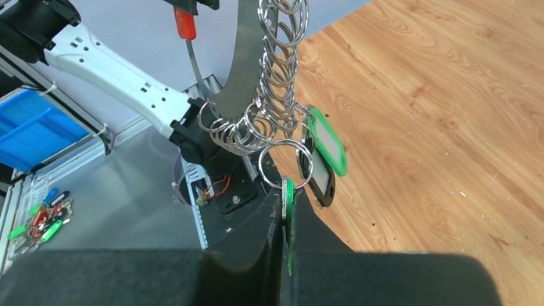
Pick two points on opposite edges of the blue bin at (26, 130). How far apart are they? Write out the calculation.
Physical span ≈ 17.9 cm
Edge pixels: (5, 103), (41, 161)
Span in pixels = √((41 − 5)² + (161 − 103)²) = 68 px
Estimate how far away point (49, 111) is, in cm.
77.6
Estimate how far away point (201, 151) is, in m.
0.52
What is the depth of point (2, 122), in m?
0.86
